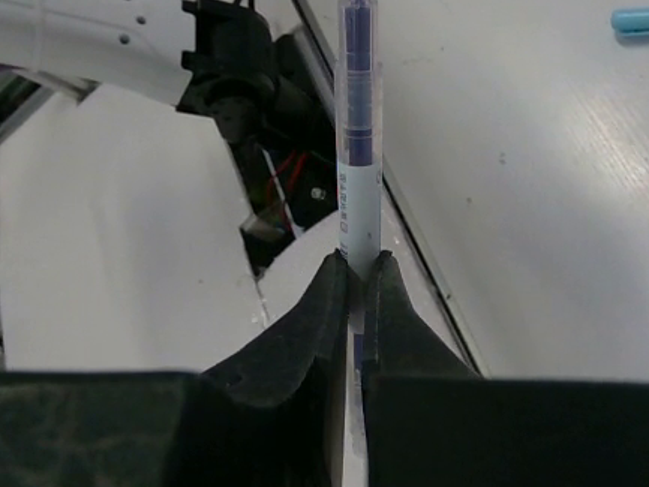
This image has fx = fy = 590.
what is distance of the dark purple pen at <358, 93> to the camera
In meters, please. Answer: 0.119 meters.
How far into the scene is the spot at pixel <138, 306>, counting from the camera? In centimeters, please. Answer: 62.2 centimeters.
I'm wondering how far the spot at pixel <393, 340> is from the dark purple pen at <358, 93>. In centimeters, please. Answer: 5.4 centimeters.
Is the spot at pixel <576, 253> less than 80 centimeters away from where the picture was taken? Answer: Yes.
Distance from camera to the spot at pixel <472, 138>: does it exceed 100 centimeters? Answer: No.
